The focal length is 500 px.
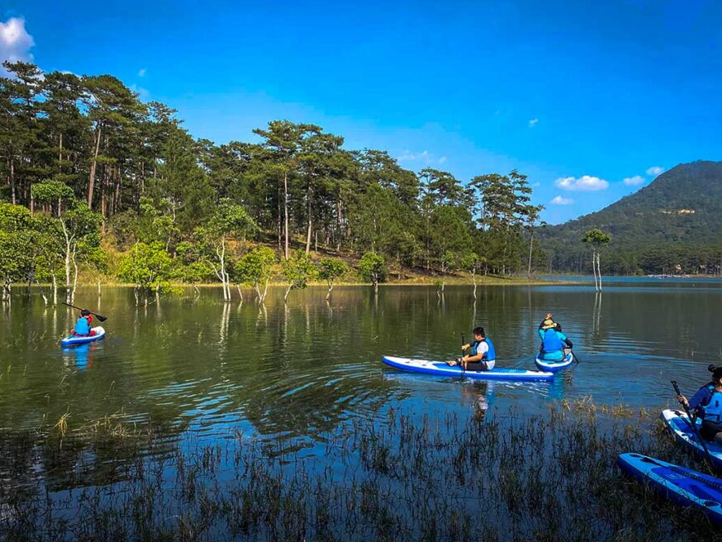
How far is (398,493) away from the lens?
8.62 meters

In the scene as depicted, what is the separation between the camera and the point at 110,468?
9401 mm

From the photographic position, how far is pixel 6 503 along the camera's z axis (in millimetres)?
7863

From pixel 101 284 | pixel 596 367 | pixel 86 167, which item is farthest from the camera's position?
pixel 86 167

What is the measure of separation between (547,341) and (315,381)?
928cm

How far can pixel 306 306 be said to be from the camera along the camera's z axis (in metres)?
44.9

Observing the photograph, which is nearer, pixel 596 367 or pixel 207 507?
pixel 207 507

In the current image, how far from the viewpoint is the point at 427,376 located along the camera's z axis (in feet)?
60.4

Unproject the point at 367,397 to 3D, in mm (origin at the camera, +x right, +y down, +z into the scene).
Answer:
(213, 3904, 15363)

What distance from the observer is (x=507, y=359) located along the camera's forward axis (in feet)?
73.4

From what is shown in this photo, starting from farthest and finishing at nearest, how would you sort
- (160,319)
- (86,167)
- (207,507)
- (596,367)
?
(86,167) > (160,319) > (596,367) > (207,507)

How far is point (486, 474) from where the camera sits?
9475 millimetres

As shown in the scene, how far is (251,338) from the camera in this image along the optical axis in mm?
26409

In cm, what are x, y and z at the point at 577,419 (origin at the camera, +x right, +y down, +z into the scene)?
(564, 387, 1302)

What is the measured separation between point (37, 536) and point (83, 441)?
13.9ft

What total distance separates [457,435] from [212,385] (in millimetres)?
8608

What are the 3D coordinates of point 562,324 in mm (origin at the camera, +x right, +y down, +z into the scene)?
(14225, 3821, 35386)

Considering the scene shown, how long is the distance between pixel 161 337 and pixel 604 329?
27.1 metres

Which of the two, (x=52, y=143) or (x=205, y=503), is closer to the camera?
(x=205, y=503)

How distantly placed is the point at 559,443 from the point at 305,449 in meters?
5.55

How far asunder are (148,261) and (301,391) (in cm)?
3148

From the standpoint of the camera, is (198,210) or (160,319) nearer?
(160,319)

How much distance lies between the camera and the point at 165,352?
2204 cm
